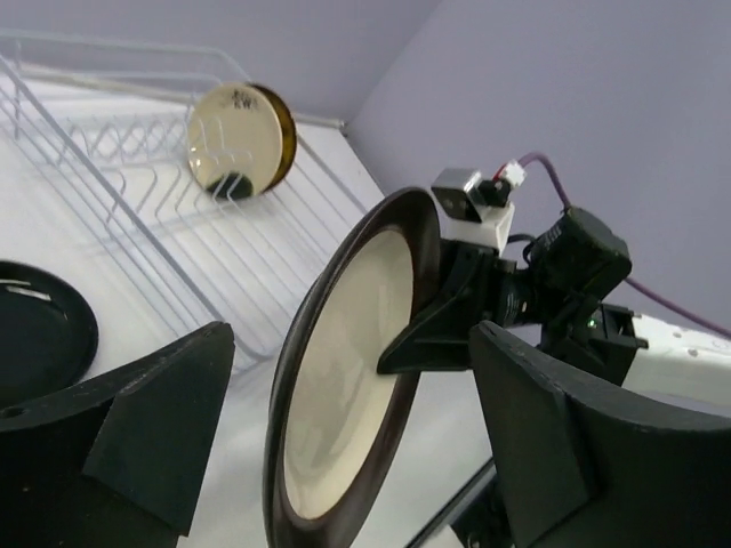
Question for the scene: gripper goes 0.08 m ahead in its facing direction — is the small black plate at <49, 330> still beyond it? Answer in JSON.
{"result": true}

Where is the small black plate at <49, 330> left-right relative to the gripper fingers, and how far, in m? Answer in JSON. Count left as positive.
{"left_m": 0.276}

